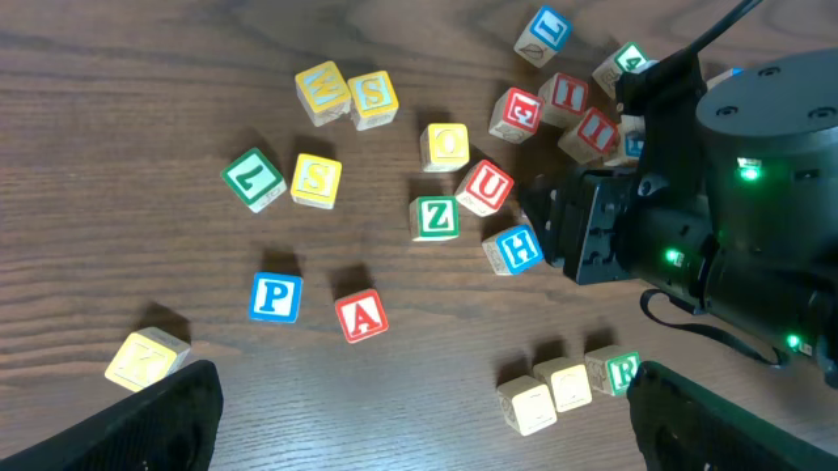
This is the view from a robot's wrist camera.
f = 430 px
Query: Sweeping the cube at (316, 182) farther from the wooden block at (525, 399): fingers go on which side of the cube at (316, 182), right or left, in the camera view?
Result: Right.
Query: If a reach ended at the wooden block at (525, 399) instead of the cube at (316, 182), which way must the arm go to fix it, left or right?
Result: Left.
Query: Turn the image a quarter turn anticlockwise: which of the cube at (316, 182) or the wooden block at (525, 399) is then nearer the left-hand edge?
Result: The cube.
